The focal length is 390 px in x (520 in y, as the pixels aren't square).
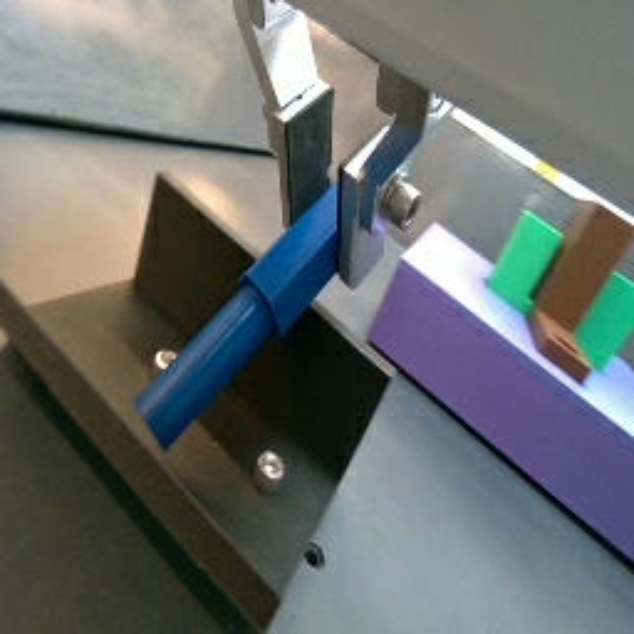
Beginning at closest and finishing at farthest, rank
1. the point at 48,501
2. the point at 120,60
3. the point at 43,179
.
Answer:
the point at 48,501, the point at 43,179, the point at 120,60

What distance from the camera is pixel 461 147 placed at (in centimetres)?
51.5

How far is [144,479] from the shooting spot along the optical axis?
0.084 m

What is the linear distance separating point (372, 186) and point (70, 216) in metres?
0.177

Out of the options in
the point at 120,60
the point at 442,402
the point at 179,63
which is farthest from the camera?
the point at 179,63

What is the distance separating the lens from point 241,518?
0.407ft

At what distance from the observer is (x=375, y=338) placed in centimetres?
27.2

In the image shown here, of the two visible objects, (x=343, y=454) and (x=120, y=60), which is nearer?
(x=343, y=454)

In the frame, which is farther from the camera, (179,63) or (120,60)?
(179,63)

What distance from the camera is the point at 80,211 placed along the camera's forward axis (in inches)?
8.55

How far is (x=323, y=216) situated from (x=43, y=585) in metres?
0.115

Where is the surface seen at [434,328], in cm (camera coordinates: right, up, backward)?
(8.2, -0.6, -25.4)

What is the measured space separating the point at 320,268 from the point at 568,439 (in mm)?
194

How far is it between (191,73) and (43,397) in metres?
0.354

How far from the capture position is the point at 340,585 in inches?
5.25

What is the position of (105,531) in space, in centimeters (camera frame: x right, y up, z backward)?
(-5.8, -4.6, -10.9)

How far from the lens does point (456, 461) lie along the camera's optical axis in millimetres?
225

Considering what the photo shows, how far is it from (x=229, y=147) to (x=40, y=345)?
1.314 feet

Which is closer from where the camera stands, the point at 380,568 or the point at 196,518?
the point at 196,518

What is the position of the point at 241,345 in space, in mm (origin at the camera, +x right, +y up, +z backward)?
(-22, -7, -127)

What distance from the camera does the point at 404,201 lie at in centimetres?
11.6

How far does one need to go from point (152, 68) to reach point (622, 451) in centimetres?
42.6

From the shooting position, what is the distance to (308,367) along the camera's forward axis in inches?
6.00
